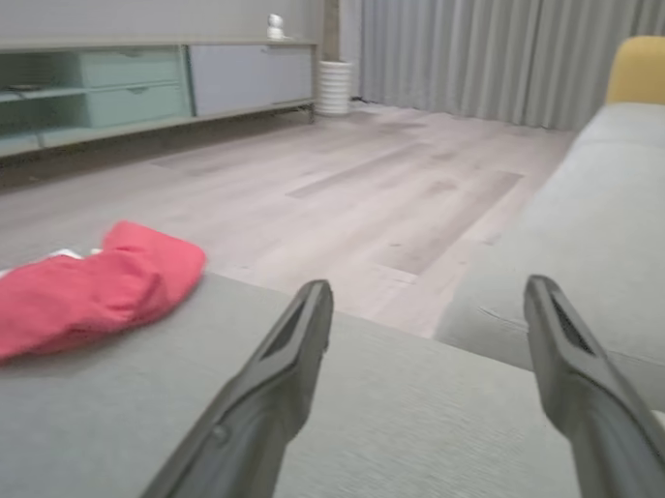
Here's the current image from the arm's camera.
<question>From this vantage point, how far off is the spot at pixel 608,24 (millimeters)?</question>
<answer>2933</answer>
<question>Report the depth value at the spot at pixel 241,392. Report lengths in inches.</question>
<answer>3.2</answer>
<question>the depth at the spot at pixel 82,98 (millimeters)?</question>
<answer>2037</answer>
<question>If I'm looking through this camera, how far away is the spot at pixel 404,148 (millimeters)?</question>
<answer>2644</answer>
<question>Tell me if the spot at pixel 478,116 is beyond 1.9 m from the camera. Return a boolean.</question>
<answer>true</answer>
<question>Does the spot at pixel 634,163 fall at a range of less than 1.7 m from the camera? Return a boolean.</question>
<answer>true</answer>
